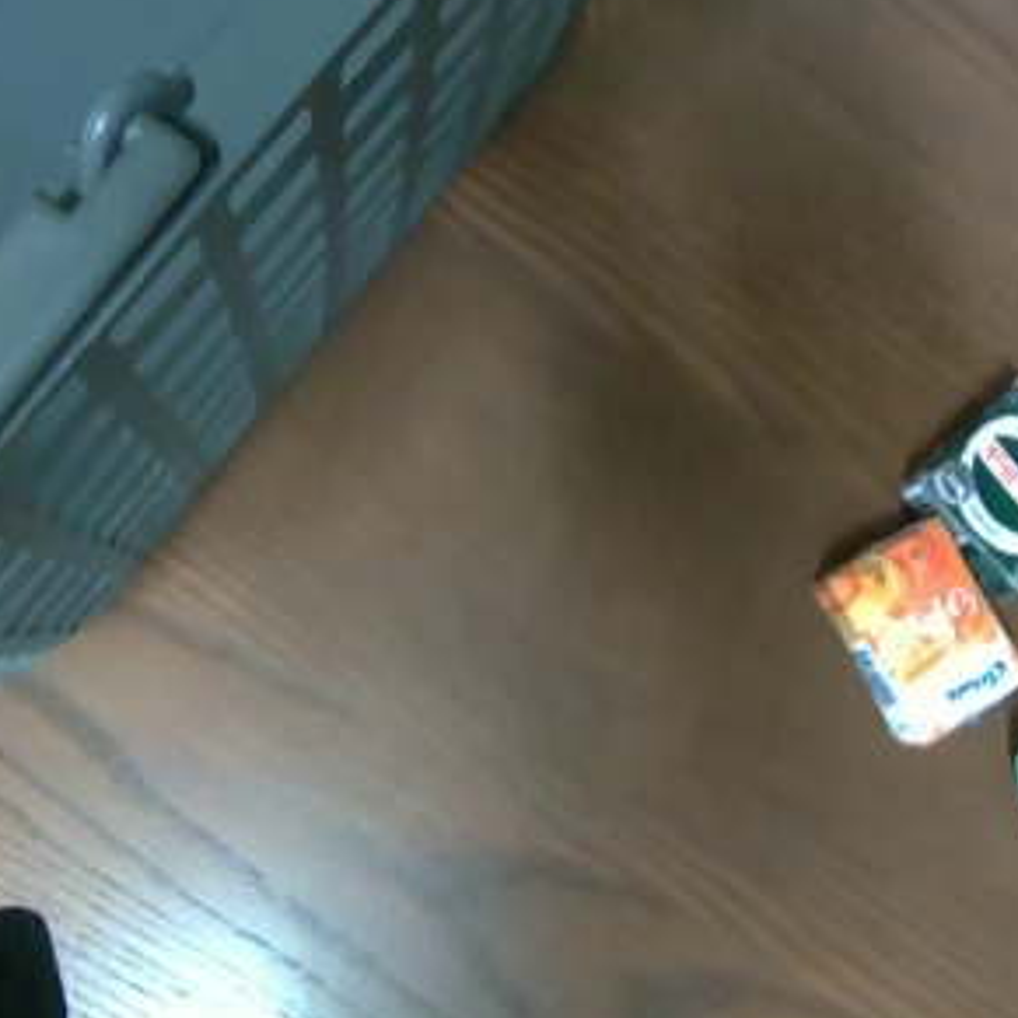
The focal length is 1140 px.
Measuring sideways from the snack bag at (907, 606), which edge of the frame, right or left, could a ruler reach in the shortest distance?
right

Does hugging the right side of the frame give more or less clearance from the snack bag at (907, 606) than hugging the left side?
less

